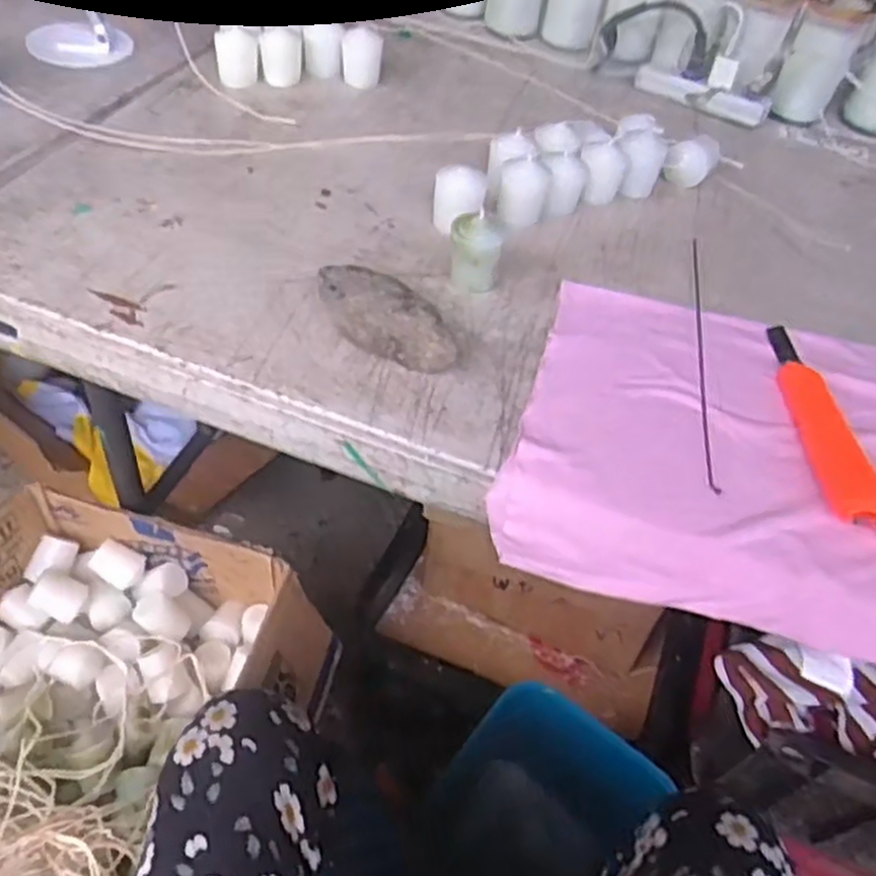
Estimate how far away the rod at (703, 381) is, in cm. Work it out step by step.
Endpoints: (692, 239), (716, 495)
True size ≈ 17.8 cm
Apparent size = sqrt((716 - 692)^2 + (495 - 239)^2) = 257 px
Focal length ≈ 760 px
Depth = focal length * true size / apparent size = 760 * 17.8 / 257 = 52.6 cm
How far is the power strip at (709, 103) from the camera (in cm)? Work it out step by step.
Endpoints: (634, 78), (766, 115)
True size ≈ 14.8 cm
Apparent size = sqrt((766 - 634)^2 + (115 - 78)^2) = 137 px
Depth = focal length * true size / apparent size = 760 * 14.8 / 137 = 82.1 cm
